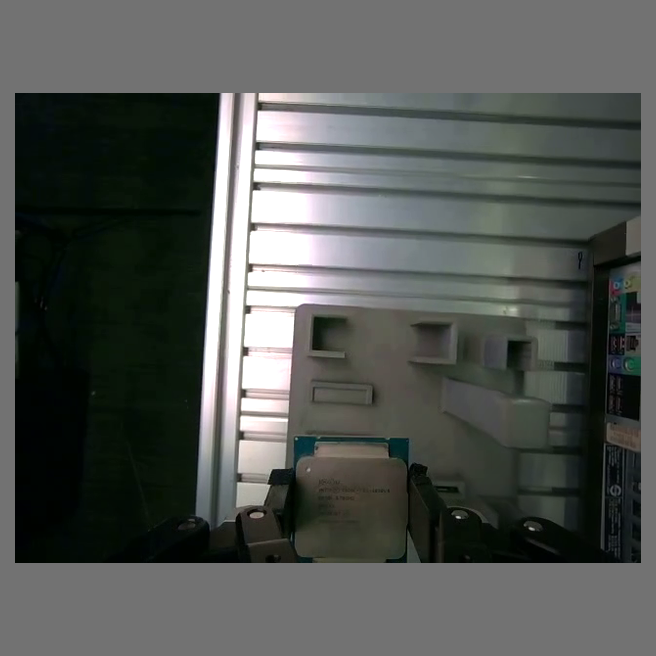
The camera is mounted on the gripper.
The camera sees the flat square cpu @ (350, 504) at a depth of 0.147 m.
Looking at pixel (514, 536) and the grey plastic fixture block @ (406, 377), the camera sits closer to pixel (514, 536).
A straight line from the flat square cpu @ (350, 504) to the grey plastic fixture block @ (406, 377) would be 0.226 m long.
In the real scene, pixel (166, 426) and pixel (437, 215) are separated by 1.097 m, point to point.
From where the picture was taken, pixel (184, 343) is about 1.206 m away.
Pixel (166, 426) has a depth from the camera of 1.197 m.
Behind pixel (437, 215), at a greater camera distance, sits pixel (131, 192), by 0.842 m.
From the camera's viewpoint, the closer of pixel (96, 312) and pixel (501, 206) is pixel (501, 206).
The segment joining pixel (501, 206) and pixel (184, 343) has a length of 1.044 m.
